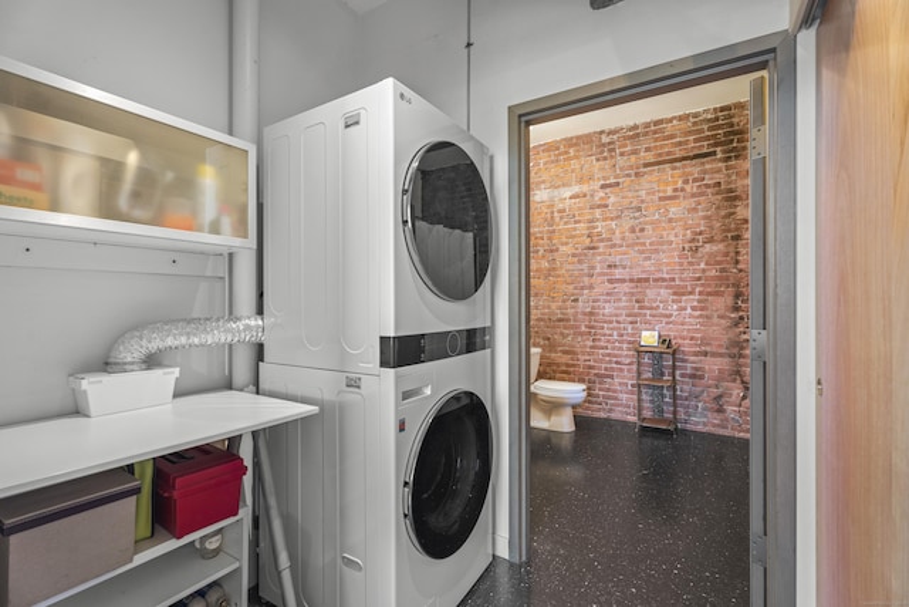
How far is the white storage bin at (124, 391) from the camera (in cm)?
135.0
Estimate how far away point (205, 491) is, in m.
1.283
